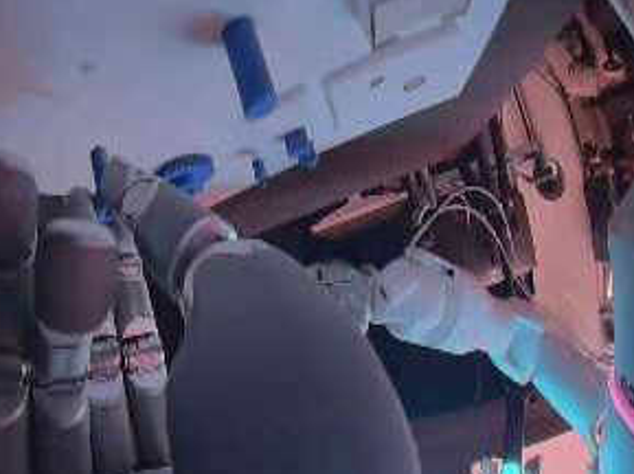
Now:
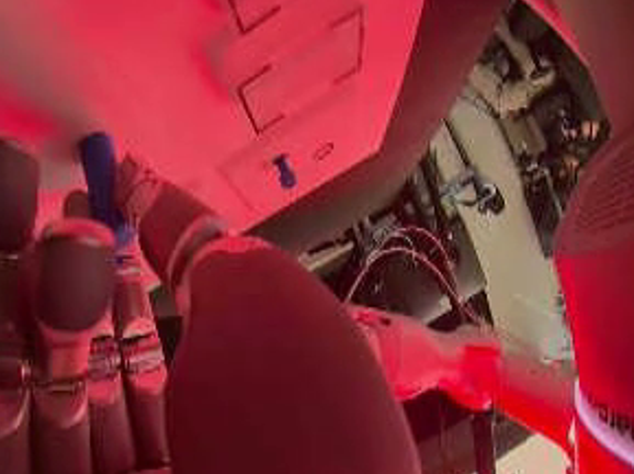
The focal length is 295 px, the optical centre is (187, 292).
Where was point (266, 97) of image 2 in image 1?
[388, 18]
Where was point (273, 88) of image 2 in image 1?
[395, 12]
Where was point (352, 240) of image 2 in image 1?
[407, 189]
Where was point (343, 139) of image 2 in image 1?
[432, 77]
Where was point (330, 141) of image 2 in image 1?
[422, 75]
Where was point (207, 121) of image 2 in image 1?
[331, 30]
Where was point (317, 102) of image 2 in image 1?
[421, 35]
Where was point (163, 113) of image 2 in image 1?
[299, 12]
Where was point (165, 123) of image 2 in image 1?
[298, 22]
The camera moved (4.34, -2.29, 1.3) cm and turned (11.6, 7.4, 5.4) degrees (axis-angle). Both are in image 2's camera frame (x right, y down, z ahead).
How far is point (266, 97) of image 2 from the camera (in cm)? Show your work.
Match in image 1: (388, 18)
Lens distortion: too large to triangulate
Depth ≈ 13.2 cm
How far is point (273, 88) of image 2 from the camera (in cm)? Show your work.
Match in image 1: (395, 12)
Lens distortion: too large to triangulate
Depth ≈ 12.8 cm
